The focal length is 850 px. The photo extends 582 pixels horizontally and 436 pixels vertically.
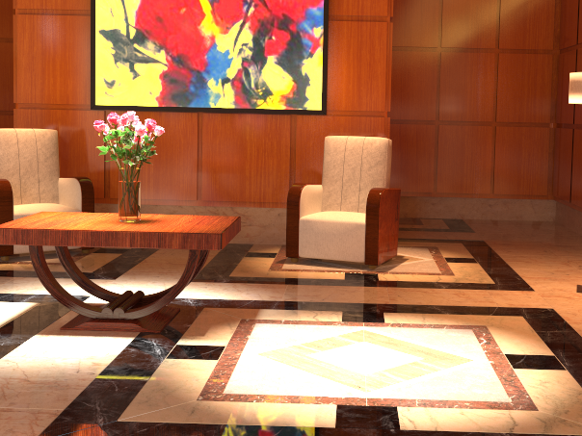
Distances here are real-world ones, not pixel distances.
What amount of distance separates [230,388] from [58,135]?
443cm

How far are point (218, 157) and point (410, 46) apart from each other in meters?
3.02

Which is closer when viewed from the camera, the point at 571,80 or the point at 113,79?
the point at 571,80

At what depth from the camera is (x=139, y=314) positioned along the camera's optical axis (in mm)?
4499

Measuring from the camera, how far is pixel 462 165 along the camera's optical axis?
368 inches

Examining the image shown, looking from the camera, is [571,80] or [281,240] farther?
[281,240]

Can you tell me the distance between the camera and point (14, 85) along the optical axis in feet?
24.3

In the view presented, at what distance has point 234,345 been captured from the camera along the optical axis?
167 inches

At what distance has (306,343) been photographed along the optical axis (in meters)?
4.28

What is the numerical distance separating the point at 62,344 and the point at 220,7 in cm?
377

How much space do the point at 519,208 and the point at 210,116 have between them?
3931 millimetres

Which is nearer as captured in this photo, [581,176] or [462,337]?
[462,337]

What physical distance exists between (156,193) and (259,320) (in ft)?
9.64

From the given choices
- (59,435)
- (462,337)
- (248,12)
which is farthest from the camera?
(248,12)

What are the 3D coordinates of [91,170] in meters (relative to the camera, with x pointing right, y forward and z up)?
(-1.71, 7.42, 0.41)

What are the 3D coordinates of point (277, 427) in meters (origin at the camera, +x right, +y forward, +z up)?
(-0.05, 3.14, -0.76)

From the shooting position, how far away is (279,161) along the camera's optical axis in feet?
23.9

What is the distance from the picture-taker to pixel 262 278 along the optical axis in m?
5.91

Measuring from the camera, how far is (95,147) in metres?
7.39

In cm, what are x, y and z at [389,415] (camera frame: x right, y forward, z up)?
(38, 328, -75)

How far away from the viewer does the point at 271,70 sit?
7.14 metres

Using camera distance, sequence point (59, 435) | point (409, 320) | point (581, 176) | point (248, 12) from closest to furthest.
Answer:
point (59, 435) → point (409, 320) → point (248, 12) → point (581, 176)

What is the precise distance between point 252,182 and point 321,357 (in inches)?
136
